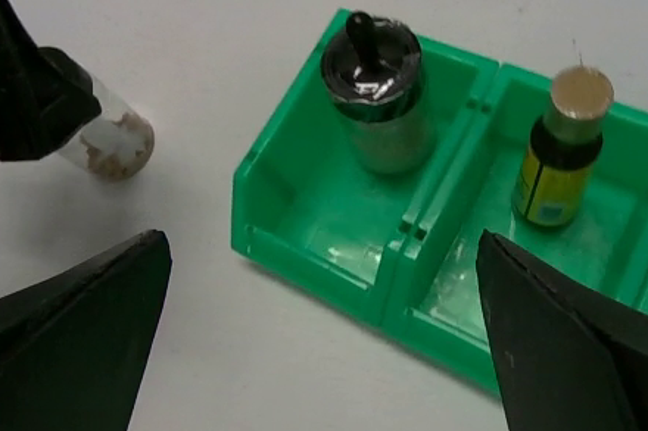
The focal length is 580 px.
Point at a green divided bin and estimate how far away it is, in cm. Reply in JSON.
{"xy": [606, 250], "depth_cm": 37.8}
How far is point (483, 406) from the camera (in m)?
0.36
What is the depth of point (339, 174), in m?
0.44
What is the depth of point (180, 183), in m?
0.47
